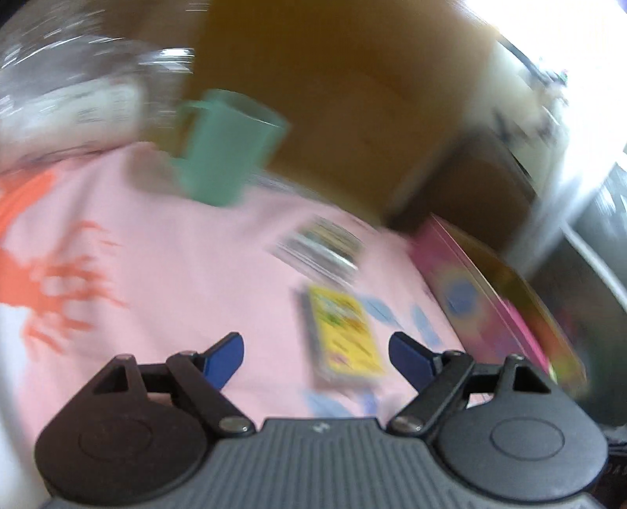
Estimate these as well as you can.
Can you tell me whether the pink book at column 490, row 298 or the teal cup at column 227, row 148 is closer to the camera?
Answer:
The teal cup is nearer.
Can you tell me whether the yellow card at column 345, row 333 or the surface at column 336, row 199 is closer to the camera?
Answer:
The yellow card at column 345, row 333 is nearer.
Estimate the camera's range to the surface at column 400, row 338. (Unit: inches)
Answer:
About 5.2 in from the camera.
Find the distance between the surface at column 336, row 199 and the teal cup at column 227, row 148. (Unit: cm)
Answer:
Roughly 22.6 cm in a straight line.
